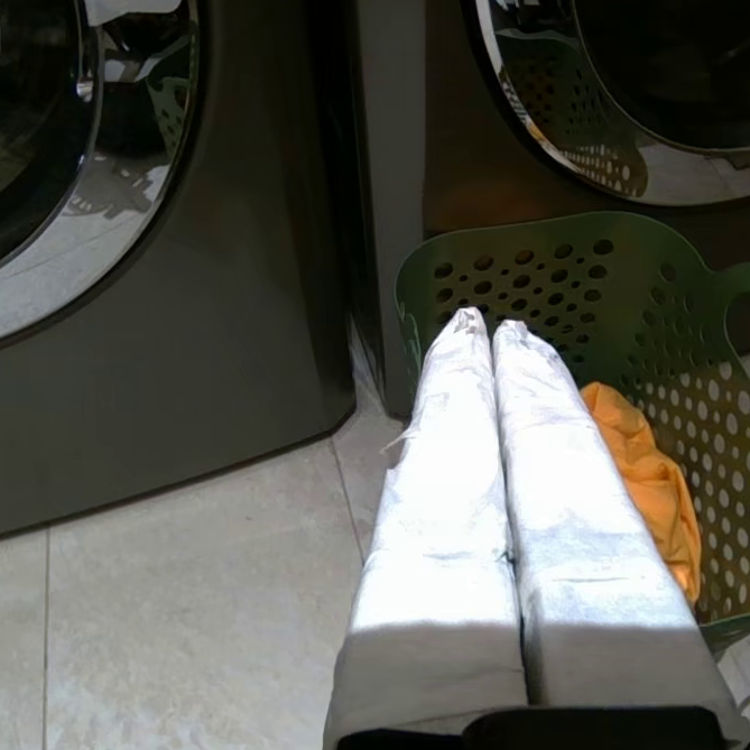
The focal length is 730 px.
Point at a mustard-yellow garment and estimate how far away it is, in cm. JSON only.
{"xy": [649, 472], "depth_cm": 66.6}
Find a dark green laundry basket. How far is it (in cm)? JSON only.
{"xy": [599, 276], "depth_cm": 72.4}
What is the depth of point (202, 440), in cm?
78.2
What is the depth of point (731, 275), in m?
0.59
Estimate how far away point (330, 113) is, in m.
0.61
